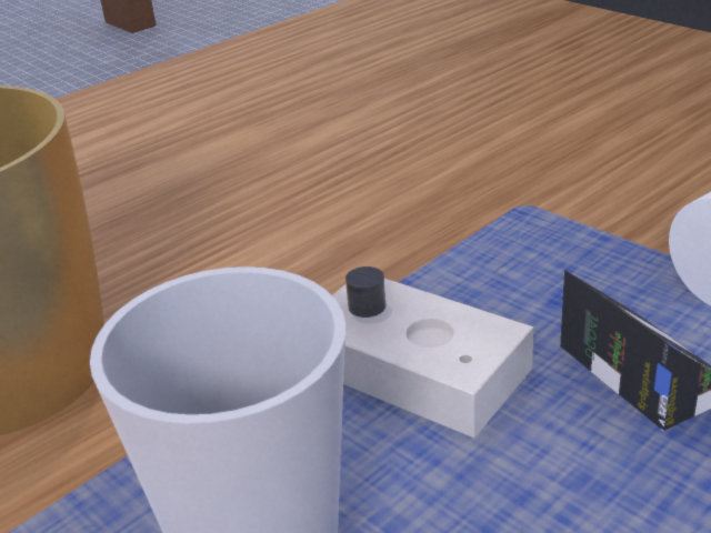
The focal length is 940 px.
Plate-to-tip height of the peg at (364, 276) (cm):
1.4
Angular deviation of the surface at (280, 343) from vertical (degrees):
7
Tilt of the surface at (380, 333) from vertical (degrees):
90
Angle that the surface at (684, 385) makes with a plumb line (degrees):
0
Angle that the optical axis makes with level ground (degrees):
33
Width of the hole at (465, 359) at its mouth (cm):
0.5
